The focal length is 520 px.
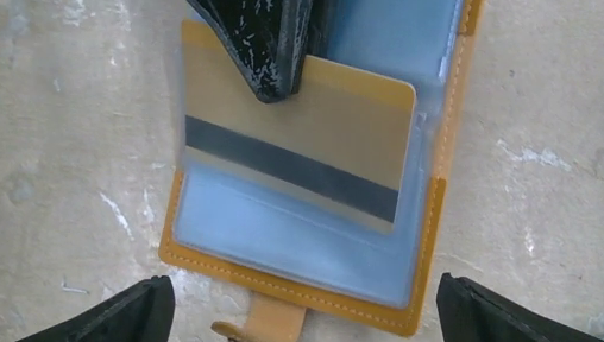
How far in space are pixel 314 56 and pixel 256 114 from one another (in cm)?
3.1

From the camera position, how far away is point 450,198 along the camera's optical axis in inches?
8.00

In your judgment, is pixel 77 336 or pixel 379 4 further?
pixel 379 4

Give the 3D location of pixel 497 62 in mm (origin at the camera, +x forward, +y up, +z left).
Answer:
(204, 43, -78)

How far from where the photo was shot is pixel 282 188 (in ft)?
0.593

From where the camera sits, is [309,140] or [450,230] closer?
[309,140]

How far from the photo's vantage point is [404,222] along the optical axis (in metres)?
0.168

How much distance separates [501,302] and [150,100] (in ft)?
0.501

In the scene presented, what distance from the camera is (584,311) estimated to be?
19.9 centimetres

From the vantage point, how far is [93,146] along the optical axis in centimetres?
20.9

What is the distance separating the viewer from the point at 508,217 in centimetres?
20.2

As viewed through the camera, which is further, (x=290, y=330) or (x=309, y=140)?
(x=290, y=330)

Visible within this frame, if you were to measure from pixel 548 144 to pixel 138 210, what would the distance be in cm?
16.5

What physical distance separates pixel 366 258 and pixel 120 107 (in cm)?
11.6

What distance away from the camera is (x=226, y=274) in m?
0.196

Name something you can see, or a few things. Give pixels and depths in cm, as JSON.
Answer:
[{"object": "credit card", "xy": [322, 130], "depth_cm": 16.2}]

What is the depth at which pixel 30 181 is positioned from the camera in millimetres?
210

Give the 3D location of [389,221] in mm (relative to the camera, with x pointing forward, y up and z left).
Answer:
(168, -16, -28)
